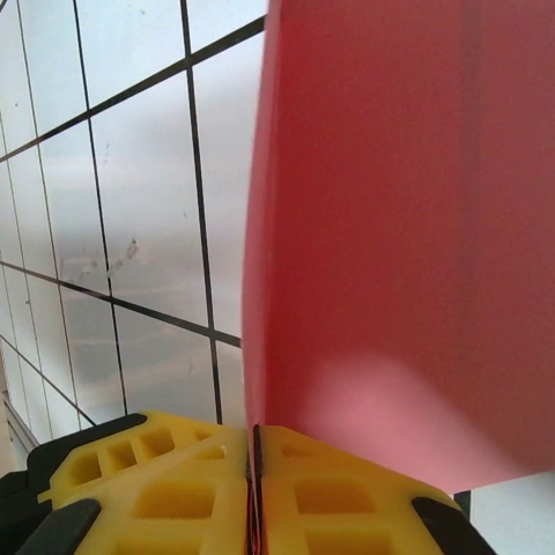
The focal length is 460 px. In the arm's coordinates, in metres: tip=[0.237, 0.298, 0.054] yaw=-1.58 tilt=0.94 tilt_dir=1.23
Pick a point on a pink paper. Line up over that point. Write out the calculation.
Pink paper: pixel (419, 231)
Where the gripper would land: (377, 395)
Error right in the image ≈ 0.009 m
Error up in the image ≈ 0.042 m
Image right, in the arm's axes = (cos(yaw), sin(yaw)) = (cos(-1.58), sin(-1.58)) = (-0.009, -1.000)
Image up, in the arm's axes = (-sin(yaw), cos(yaw)) = (1.000, -0.009)
Move = error right × image right + error up × image up = 0.009 × (-0.009, -1.000) + 0.042 × (1.000, -0.009) = (0.042, -0.009) m
Goal = tip + move = (0.237, 0.298) + (0.042, -0.009) = (0.279, 0.289) m
Length of the move = √(0.042² + (-0.009)²) = 0.043 m
Lined up already (within 0.02 m)? 0.043 ≥ 0.02, so no
